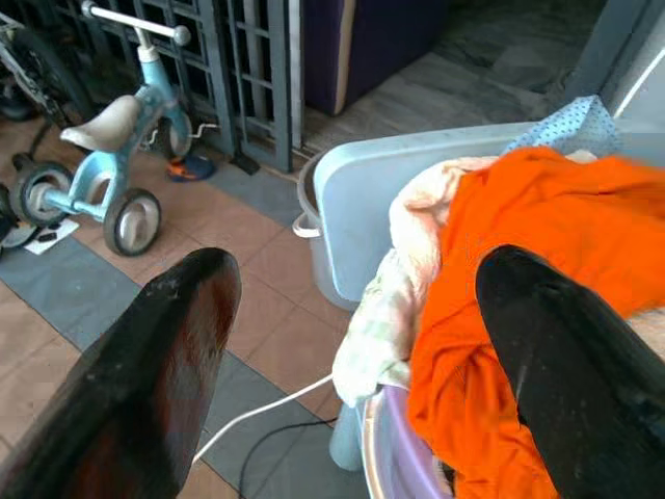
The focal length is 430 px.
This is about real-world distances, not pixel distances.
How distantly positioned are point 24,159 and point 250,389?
0.898 m

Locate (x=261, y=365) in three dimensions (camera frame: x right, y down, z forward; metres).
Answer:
(-0.166, 0.254, 0.913)

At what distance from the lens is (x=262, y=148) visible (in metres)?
1.298

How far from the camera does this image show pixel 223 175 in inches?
50.53

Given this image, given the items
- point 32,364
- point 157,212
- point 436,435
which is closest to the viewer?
point 436,435

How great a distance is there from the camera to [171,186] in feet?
4.047

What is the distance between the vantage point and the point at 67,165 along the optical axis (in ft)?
4.028

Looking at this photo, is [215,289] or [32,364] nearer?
[215,289]

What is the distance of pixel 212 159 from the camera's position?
4.354 ft

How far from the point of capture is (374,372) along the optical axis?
29.4cm

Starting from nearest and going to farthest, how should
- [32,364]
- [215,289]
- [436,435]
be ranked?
[215,289] → [436,435] → [32,364]

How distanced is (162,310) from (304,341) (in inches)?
35.79

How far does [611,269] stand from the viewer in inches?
12.11

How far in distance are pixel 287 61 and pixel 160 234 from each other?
0.557 m

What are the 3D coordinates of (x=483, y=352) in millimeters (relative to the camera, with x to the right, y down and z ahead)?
(93, 68, 272)

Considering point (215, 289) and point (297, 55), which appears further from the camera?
point (297, 55)

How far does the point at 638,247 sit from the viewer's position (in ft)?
1.037

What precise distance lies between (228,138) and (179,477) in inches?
51.20

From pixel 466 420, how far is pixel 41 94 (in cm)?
137.5

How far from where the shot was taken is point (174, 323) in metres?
0.067

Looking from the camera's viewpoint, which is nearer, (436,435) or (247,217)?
(436,435)

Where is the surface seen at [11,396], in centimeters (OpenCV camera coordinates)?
(-65.2, 29.7, 84.0)

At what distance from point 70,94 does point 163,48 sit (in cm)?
27.5
